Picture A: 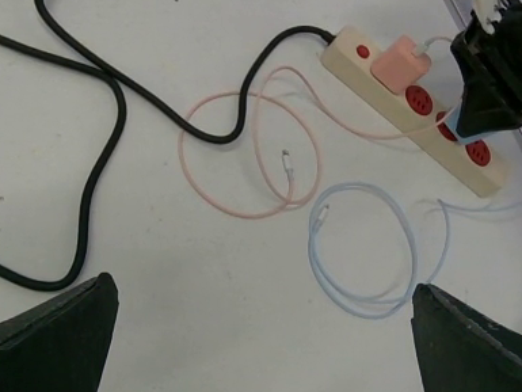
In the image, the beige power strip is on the right.
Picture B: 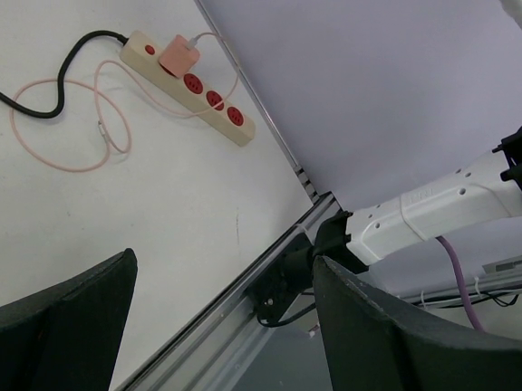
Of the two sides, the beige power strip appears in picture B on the left.
